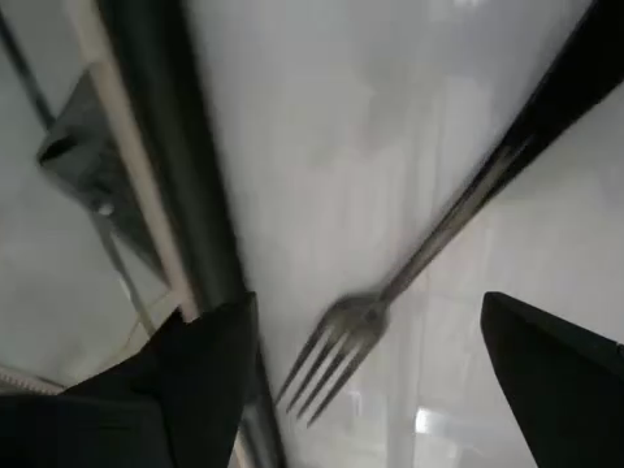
Q1. Using depth, how far is the surface at (290, 183) from the surface at (339, 143)? In m, please. Format: JSON
A1. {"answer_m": 0.027}

Q2. Say the depth of the surface at (290, 183). In m, please. Format: JSON
A2. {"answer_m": 0.156}

Q3. What distance separates the surface at (402, 126) from the camera? In m, please. Format: JSON
A3. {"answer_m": 0.126}

Q4. Depth reading at the surface at (534, 235)? In m, please. Format: JSON
A4. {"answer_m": 0.128}

Q5. What is the true 3D distance from the surface at (402, 126) to the surface at (308, 263)? In m, please. Format: JSON
A5. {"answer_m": 0.074}

Q6. Depth to the surface at (328, 372), please. In m, please. Format: JSON
A6. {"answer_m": 0.217}

Q7. Please tell me the depth of the surface at (308, 263) as seen from the camera. In m, please. Format: JSON
A7. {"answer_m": 0.177}

